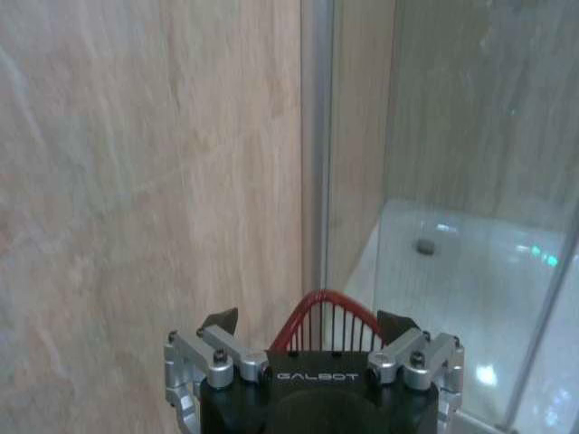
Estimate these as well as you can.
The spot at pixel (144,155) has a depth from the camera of 0.256 meters.
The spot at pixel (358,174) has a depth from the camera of 0.490 meters.
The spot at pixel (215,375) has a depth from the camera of 0.118 meters.
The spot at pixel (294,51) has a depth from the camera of 0.428 meters.
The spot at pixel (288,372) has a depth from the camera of 0.126 meters.
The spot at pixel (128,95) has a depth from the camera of 0.235 meters.
